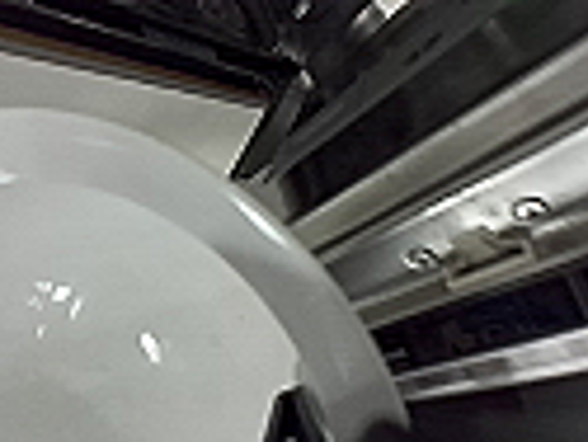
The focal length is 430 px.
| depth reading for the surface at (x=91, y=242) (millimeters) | 143 |
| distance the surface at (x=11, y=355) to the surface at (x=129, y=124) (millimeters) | 392 |
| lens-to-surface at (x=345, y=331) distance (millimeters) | 108 |
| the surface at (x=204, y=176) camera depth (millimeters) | 122 |
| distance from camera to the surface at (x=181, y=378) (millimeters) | 146 |
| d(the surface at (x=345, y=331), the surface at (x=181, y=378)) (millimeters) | 70 |
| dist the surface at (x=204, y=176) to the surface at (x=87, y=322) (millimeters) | 77 |
